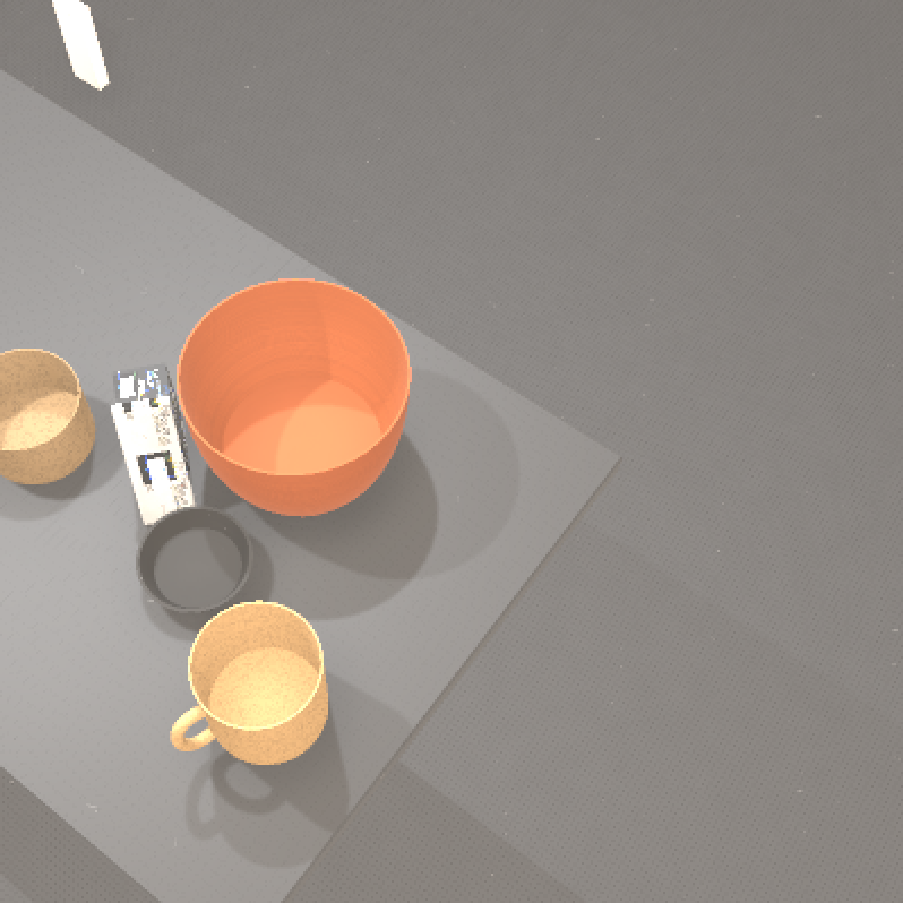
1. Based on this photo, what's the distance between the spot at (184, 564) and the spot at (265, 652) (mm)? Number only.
109
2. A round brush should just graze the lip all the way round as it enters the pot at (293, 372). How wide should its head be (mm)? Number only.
188
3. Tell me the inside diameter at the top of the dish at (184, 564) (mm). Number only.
93
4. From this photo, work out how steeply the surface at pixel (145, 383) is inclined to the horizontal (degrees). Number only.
0
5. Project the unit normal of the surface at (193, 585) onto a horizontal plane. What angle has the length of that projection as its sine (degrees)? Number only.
0
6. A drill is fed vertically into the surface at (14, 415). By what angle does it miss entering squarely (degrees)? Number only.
0
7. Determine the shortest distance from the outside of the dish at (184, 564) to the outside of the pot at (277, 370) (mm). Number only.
18
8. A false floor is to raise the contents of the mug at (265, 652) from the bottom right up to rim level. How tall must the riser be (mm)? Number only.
100
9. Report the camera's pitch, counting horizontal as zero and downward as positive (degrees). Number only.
60
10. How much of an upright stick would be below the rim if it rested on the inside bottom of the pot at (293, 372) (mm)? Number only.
116
